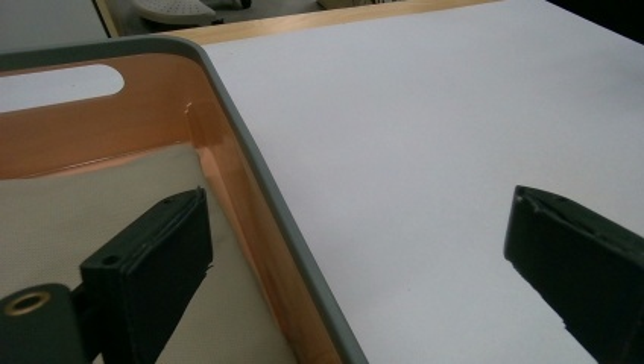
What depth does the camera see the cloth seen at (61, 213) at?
18.2 cm

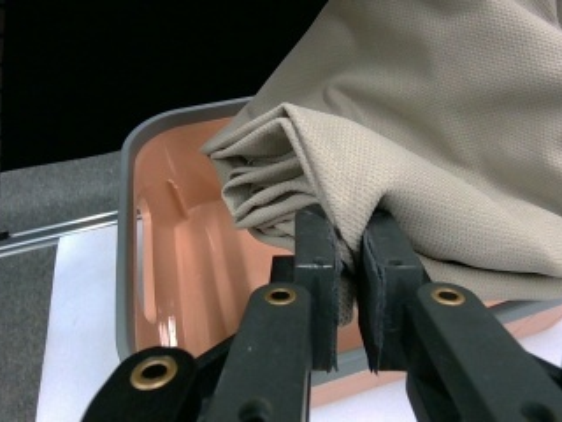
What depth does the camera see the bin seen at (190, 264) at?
28.2 cm

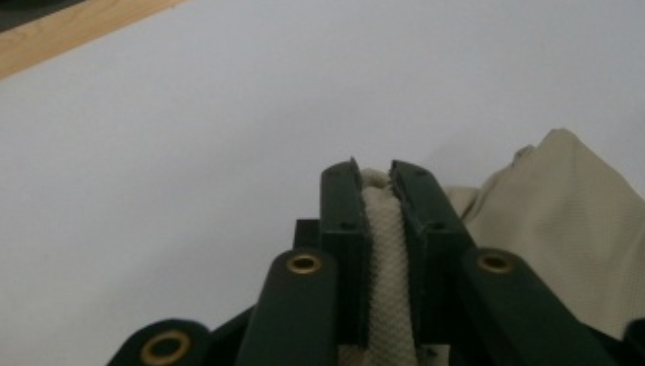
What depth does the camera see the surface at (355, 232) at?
8.0 cm

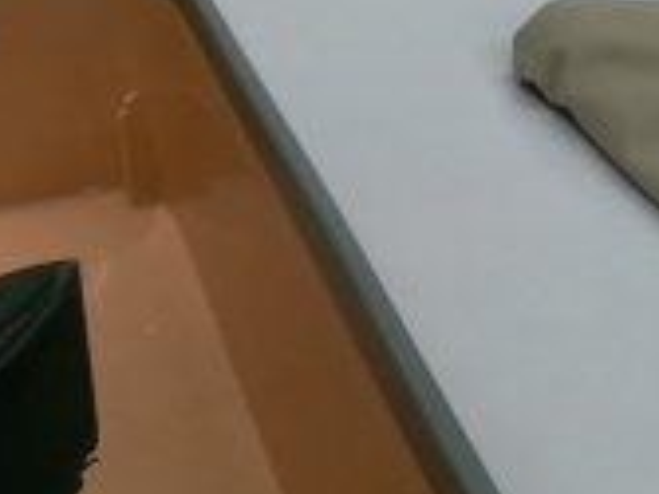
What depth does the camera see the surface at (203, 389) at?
23.1 cm

